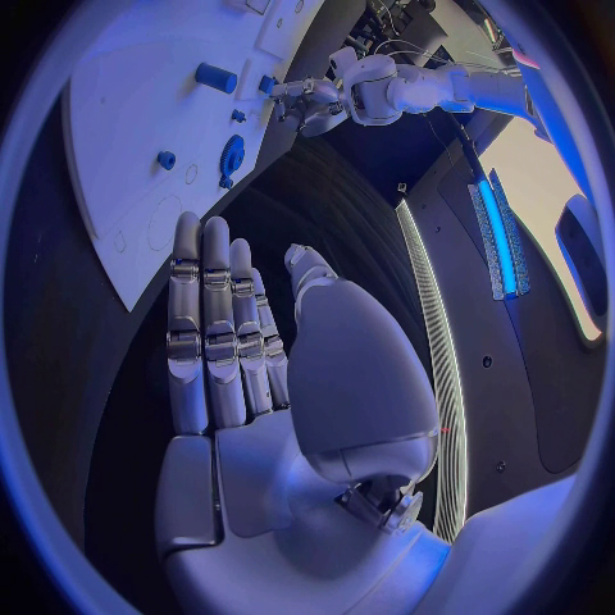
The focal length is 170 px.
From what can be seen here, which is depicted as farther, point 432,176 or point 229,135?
point 432,176

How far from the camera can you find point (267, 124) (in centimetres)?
31.2

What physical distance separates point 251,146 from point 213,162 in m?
0.147

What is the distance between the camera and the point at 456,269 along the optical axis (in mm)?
1426

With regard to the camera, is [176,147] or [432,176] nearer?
[176,147]

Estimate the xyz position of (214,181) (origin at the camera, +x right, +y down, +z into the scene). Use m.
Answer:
(-0.153, -0.174, 0.246)

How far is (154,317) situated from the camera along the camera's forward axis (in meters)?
0.243

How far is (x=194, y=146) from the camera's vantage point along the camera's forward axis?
0.149 metres

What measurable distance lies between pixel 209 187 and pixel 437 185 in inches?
118.41

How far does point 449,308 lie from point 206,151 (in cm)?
211.2

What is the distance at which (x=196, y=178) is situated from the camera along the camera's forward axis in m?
0.191

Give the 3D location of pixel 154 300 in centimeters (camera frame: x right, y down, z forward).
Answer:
(-25.5, -0.9, 23.0)

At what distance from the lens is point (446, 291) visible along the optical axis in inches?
59.64

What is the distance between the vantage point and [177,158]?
0.438 ft

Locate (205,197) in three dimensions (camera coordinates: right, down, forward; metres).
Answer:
(-0.167, -0.150, 0.246)

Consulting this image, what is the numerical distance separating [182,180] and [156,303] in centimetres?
18.6

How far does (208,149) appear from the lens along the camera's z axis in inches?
7.02

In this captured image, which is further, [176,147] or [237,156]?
[237,156]

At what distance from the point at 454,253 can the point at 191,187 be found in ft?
7.632

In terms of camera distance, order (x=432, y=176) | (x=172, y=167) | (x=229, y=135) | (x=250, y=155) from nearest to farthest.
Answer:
1. (x=172, y=167)
2. (x=229, y=135)
3. (x=250, y=155)
4. (x=432, y=176)

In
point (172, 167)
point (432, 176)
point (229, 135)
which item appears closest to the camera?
point (172, 167)

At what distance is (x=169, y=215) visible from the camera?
174mm

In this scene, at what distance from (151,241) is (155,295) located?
107 mm
